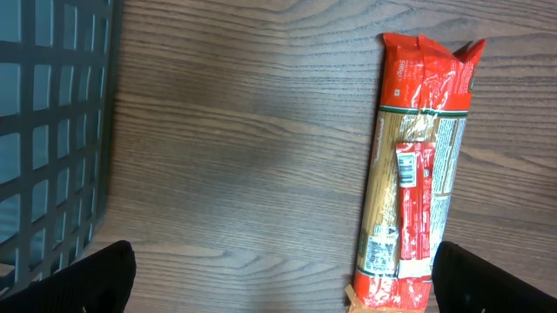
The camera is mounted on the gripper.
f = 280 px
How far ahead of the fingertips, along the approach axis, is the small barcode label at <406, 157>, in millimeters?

I'd say 161 mm.

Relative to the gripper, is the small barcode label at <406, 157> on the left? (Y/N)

N

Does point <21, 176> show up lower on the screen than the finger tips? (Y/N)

N.

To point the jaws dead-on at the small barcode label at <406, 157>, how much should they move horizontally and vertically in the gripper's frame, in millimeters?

The gripper should go 116 mm to the right and 41 mm down.

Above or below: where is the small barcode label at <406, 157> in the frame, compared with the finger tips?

The small barcode label at <406, 157> appears above the finger tips in the frame.

